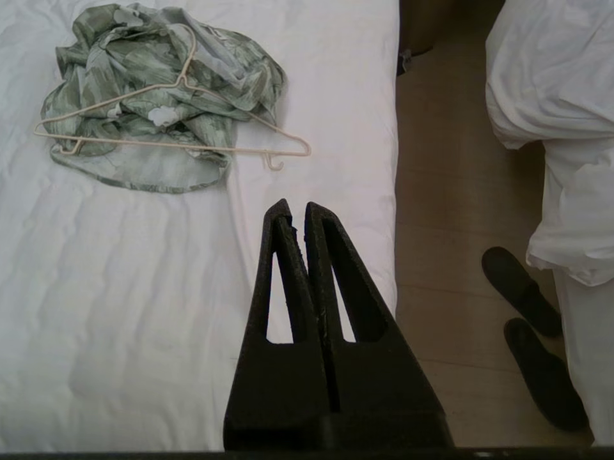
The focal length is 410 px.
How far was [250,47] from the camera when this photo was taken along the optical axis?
64.0 cm

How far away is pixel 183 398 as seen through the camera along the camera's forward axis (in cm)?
44.7

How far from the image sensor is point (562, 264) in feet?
2.333

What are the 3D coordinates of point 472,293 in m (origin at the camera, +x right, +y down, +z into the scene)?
(0.450, 0.174, 1.162)

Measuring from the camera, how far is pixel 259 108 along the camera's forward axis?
612 mm

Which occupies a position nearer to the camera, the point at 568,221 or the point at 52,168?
the point at 52,168

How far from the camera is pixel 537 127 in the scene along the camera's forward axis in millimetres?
974

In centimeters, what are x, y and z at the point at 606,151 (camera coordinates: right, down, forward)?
(46.6, -12.3, 68.0)

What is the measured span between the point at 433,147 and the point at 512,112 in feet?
1.202

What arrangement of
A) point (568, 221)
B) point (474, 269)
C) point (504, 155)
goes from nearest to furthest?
point (568, 221) → point (474, 269) → point (504, 155)

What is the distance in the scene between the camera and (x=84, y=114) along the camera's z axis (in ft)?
1.868

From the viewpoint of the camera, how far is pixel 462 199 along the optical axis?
4.270ft

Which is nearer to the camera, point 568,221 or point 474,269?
point 568,221

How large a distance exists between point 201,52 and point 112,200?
0.270 meters

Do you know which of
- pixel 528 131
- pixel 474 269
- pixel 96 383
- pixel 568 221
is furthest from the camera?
pixel 474 269

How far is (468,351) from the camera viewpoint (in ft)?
3.579

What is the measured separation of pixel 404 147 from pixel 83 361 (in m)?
1.162

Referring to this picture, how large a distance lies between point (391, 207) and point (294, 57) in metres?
0.315

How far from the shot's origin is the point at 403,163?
1.340 meters

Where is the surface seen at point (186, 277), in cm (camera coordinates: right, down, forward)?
(-15.1, 5.9, 50.1)

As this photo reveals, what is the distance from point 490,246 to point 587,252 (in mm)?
575

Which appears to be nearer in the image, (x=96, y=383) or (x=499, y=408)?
(x=96, y=383)

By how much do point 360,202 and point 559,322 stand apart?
2.745 ft
